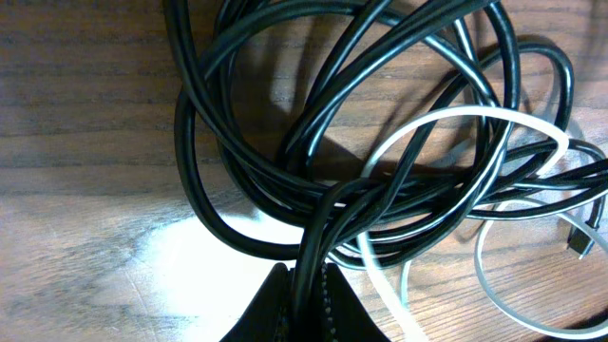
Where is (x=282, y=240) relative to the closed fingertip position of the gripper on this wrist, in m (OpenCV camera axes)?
(-0.008, -0.007, 0.022)

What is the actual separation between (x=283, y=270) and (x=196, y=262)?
0.040m

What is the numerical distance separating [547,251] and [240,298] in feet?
0.638

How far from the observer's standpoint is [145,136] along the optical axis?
84 millimetres

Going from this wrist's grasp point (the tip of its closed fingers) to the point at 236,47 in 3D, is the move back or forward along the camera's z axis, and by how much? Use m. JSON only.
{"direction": "back", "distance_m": 0.018}

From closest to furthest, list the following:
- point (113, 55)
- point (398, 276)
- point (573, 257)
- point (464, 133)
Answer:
1. point (113, 55)
2. point (464, 133)
3. point (398, 276)
4. point (573, 257)

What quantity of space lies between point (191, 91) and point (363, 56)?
0.146ft

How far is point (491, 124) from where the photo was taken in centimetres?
11.3

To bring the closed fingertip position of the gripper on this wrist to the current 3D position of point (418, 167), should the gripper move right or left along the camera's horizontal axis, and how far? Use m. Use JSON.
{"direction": "right", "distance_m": 0.046}

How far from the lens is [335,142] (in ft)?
0.348

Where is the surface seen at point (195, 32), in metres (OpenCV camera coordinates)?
(-0.028, -0.035, 0.078)

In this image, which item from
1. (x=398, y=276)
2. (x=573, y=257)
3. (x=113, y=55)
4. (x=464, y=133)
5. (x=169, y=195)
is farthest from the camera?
(x=573, y=257)

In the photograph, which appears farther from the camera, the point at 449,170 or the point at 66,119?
the point at 449,170

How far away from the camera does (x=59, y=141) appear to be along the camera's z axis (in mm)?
78

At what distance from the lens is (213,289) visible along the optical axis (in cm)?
11.7

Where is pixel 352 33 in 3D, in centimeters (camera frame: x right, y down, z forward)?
(1.3, -3.7, 8.3)

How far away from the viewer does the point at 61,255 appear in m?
0.091

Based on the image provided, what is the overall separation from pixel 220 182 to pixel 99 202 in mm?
34

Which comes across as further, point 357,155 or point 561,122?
point 561,122

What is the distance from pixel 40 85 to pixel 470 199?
136mm

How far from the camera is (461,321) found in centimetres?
19.8

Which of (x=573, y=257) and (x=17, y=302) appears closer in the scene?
(x=17, y=302)

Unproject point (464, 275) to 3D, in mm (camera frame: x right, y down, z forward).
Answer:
(89, 59, 173)

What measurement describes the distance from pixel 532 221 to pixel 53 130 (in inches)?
8.59

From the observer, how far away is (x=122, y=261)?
0.099m

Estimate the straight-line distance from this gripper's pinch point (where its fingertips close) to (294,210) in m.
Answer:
0.022

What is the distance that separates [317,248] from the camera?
88 mm
